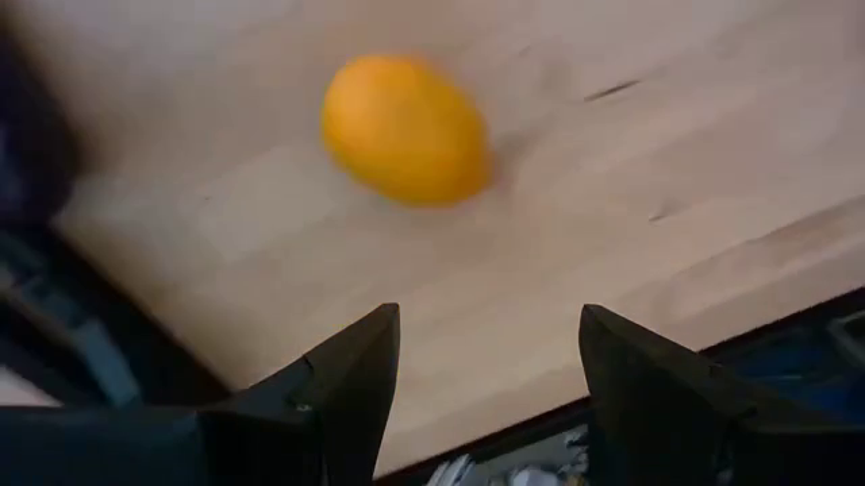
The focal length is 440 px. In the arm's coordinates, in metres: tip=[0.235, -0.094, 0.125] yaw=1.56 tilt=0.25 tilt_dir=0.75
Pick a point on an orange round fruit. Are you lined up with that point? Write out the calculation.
Orange round fruit: at (404, 128)
Spot straight below the gripper: (422, 183)
Offset right in the picture ~ -0.007 m
Offset up in the picture ~ 0.025 m
Picture right, in the arm's axes = (cos(yaw), sin(yaw)) = (cos(1.56), sin(1.56)) = (0.011, 1.000)
Picture up, in the arm's axes = (-sin(yaw), cos(yaw)) = (-1.000, 0.011)
Move = offset right * picture right + offset up * picture up = -0.007 * (0.011, 1.000) + 0.025 * (-1.000, 0.011) = (-0.025, -0.007) m
Goal = tip + move = (0.235, -0.094) + (-0.025, -0.007) = (0.210, -0.101) m
Distance to move = sqrt((-0.025)**2 + (-0.007)**2) = 0.026 m
Lined up (within 0.02 m)? 0.026 >= 0.02, so no
